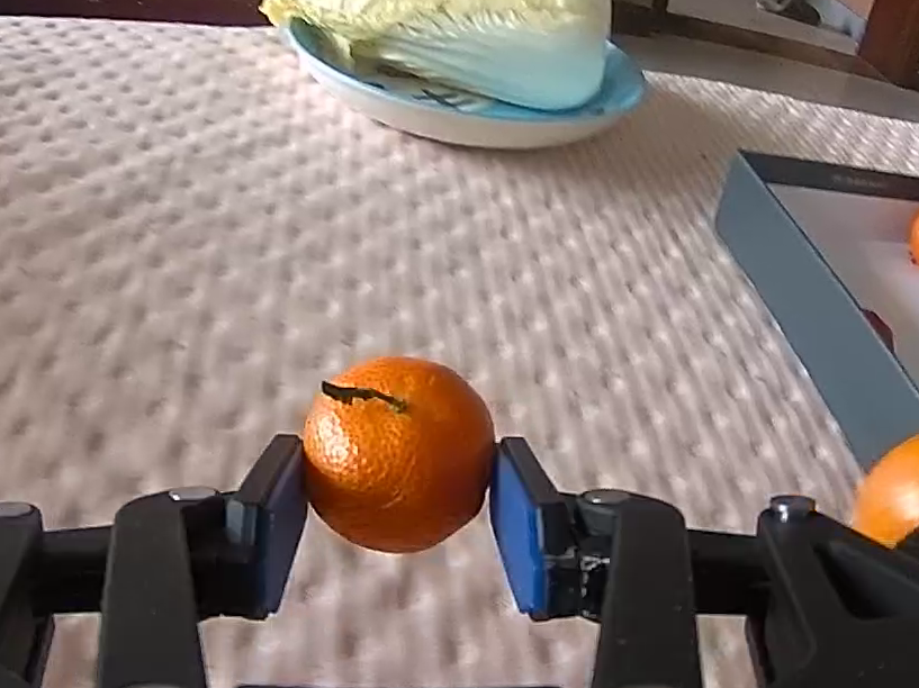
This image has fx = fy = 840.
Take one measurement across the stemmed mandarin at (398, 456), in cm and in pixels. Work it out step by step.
Actual span ≈ 3.6 cm
Edge pixels: (398, 356), (398, 554)
Span in the image = 554 - 356 = 198 px
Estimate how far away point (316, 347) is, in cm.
28.4
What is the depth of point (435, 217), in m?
0.36
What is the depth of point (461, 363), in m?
0.29
